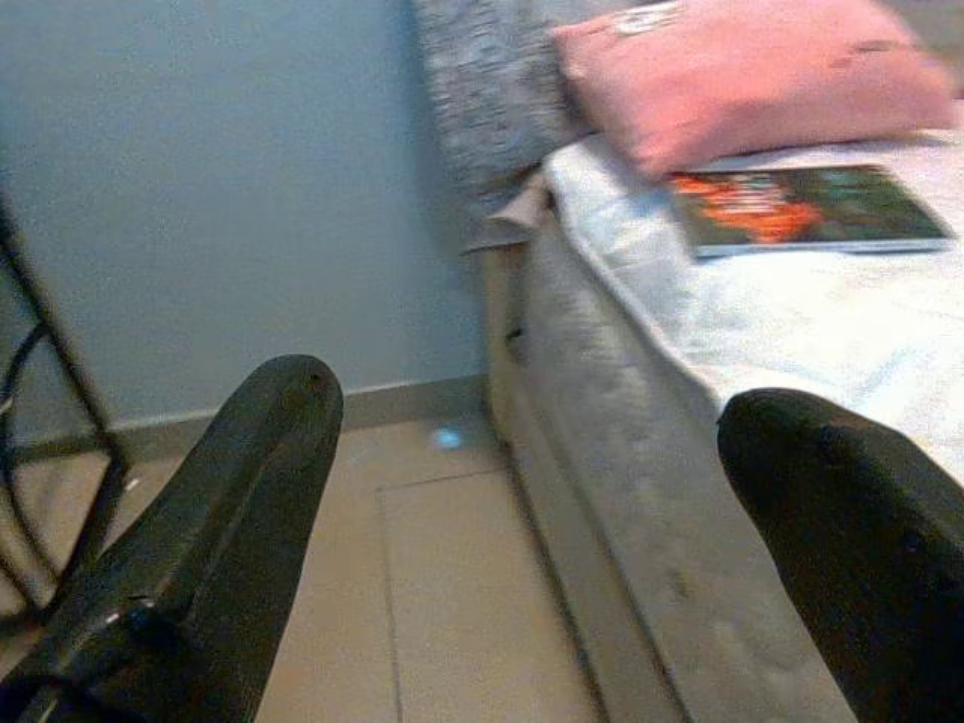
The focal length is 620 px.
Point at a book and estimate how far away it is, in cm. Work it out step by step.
Location: (854, 210)
Edge pixels: (677, 213), (926, 207)
Apparent size = √((926 − 677)² + (213 − 207)²) = 249 px
Physical size ≈ 21.3 cm
Depth = focal length × physical size / apparent size = 620 × 21.3 / 249 = 53.0 cm
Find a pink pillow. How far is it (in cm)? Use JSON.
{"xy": [687, 82], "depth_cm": 62.3}
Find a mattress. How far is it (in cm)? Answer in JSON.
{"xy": [643, 338], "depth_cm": 53.3}
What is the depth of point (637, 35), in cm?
68.8
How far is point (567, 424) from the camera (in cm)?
75.1
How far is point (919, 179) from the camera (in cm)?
62.0
